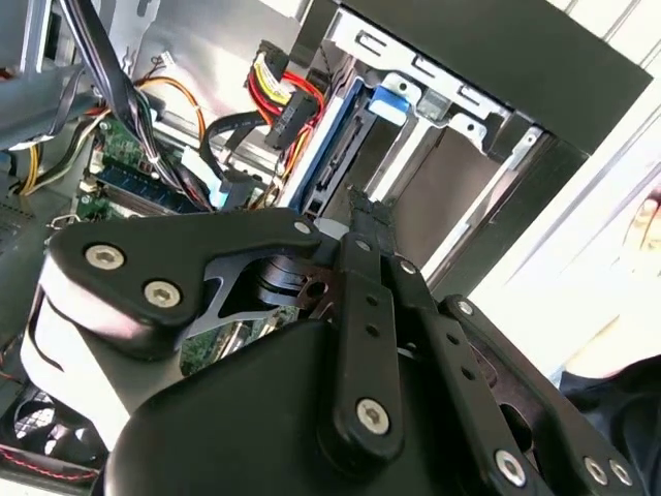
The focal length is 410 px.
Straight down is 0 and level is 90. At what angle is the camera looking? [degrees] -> 30°.
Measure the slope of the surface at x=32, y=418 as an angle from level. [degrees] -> 90°.
